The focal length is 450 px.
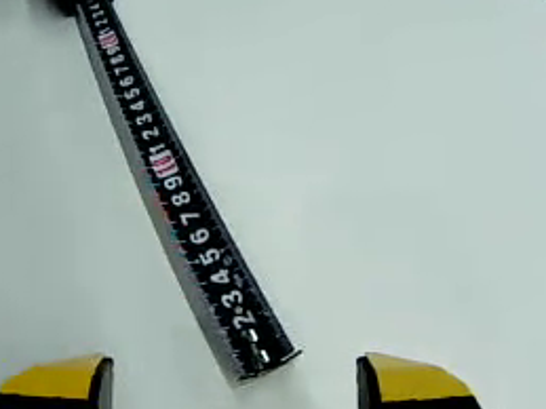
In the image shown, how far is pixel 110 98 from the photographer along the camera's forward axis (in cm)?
22.7

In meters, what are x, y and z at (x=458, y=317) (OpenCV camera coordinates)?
(0.086, 0.053, 0.191)

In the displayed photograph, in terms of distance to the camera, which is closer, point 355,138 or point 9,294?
point 9,294

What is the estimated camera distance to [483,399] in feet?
0.568

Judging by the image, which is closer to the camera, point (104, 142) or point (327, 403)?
point (327, 403)

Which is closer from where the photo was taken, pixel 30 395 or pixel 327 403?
pixel 30 395

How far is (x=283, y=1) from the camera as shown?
281 mm

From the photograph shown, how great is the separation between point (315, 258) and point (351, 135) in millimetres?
71

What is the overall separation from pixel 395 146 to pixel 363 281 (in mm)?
77

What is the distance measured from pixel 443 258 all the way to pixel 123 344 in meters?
0.150

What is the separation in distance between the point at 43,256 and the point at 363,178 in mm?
160

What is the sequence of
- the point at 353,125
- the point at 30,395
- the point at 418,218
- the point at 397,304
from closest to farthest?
the point at 30,395
the point at 397,304
the point at 418,218
the point at 353,125

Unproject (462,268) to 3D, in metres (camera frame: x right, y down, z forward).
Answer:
(0.091, 0.033, 0.201)

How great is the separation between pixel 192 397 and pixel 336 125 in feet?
0.499

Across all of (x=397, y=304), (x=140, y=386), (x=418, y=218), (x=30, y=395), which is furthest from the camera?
(x=418, y=218)

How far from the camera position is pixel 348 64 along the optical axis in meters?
0.256

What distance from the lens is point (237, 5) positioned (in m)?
0.276

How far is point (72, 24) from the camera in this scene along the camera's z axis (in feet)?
0.862

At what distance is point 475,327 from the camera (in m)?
0.188

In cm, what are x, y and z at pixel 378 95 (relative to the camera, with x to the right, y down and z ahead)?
(6.1, -6.1, 24.6)

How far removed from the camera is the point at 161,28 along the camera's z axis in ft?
0.861

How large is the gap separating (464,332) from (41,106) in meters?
0.253

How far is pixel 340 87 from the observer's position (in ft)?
0.811
